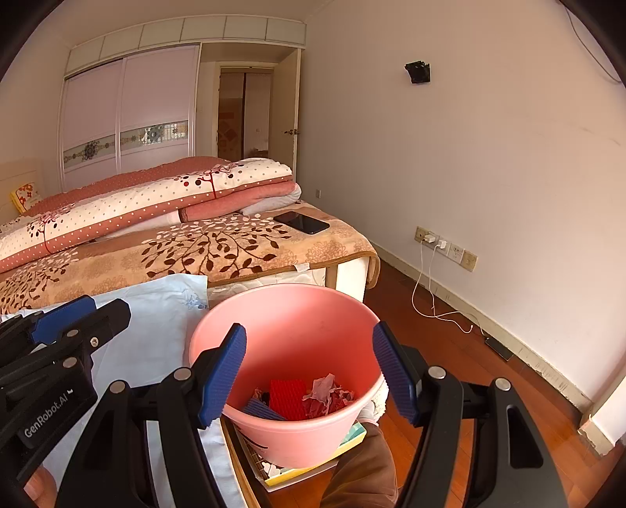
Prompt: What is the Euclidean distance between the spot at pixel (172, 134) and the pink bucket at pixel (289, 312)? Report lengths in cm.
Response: 257

